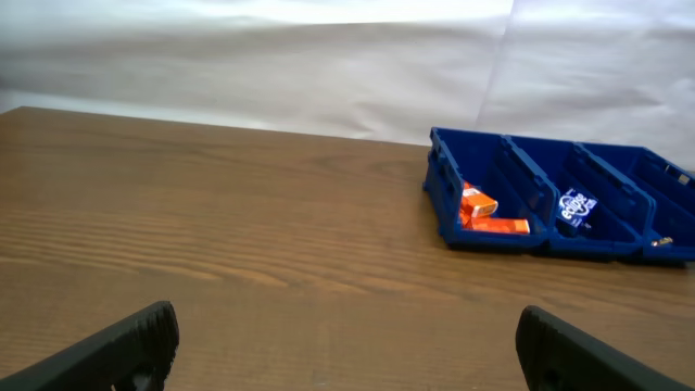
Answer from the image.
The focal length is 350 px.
Question: Do you know how far the fingertips are from the tray seen at <440, 206> (inches)?
Answer: Approx. 13.3 inches.

